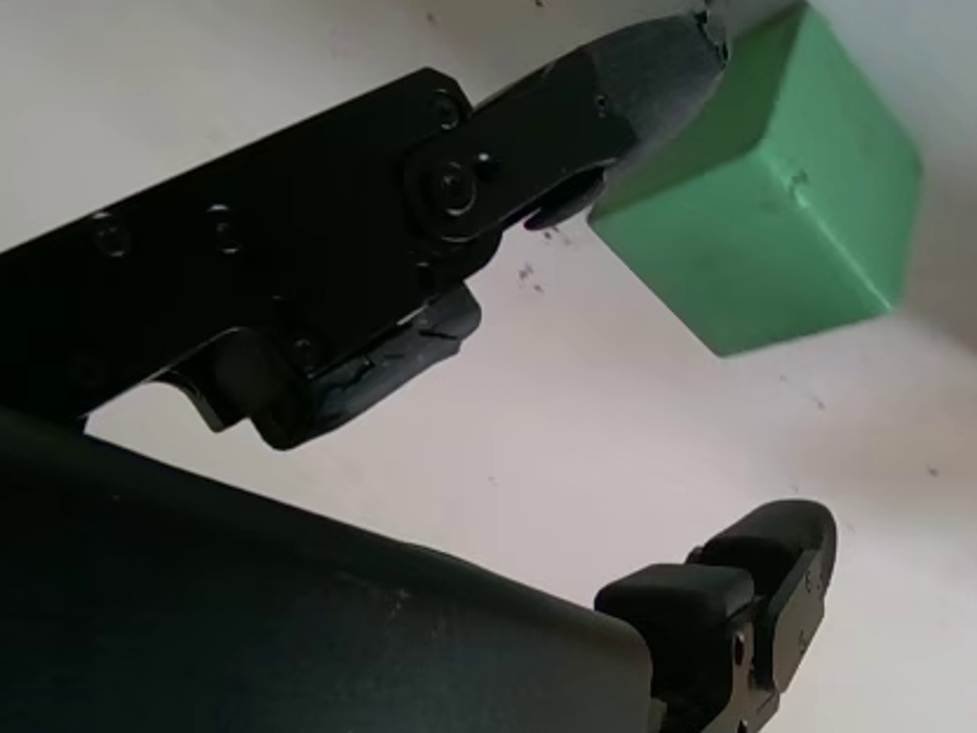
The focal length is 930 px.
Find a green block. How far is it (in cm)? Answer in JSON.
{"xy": [766, 224], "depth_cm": 17.4}
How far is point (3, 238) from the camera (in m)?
0.40
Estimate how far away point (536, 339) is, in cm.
32.4
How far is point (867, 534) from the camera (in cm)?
35.2
